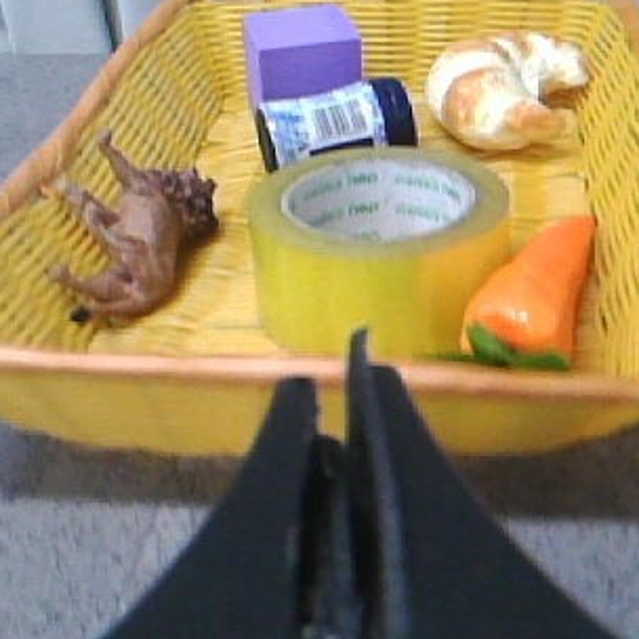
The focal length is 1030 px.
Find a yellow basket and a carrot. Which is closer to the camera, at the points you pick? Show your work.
Yellow basket: at (181, 381), depth ≈ 33.3 cm
Carrot: at (526, 307), depth ≈ 36.9 cm
Comparison: 33.3 < 36.9
Closer: yellow basket
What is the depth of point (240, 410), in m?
0.346
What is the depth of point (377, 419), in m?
0.099
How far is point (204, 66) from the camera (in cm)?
63.7
